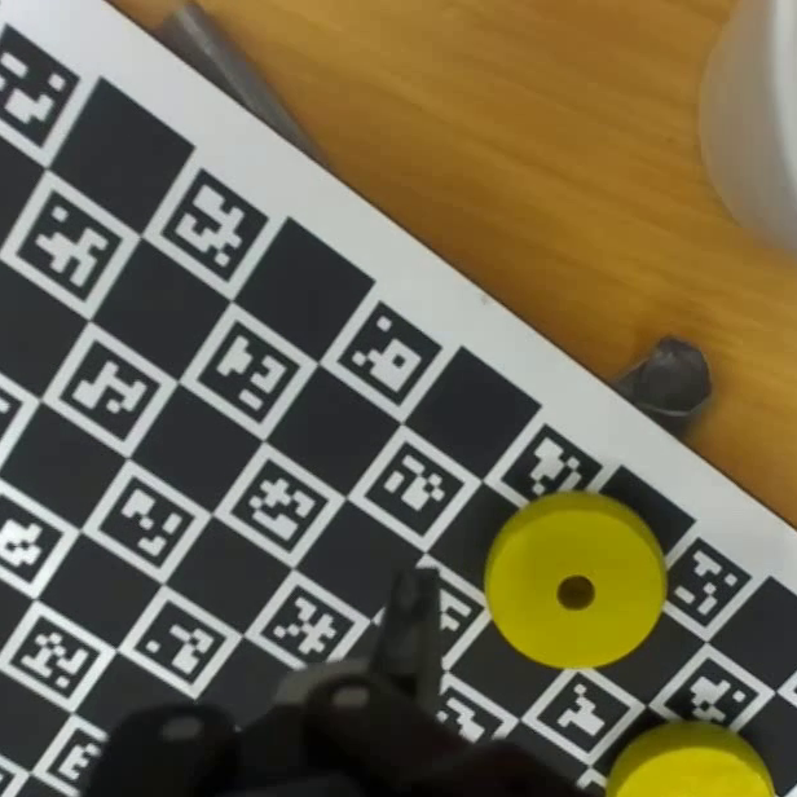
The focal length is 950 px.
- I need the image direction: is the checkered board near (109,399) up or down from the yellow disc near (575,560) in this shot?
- up
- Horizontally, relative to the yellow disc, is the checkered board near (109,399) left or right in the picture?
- left
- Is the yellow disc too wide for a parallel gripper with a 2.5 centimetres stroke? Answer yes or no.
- yes
